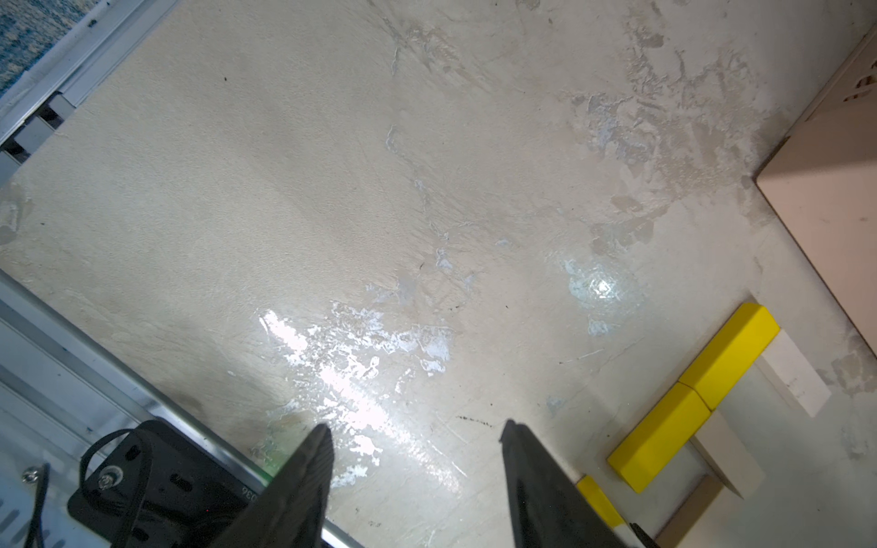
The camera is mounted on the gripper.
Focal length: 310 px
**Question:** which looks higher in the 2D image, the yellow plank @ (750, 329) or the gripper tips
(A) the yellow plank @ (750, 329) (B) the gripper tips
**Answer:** A

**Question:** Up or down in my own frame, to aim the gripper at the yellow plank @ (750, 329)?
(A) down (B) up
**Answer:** A

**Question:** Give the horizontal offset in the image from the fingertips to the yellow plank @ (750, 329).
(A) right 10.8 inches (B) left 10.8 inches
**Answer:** A

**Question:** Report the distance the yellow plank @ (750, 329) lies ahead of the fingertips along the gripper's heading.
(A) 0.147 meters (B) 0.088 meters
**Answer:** A

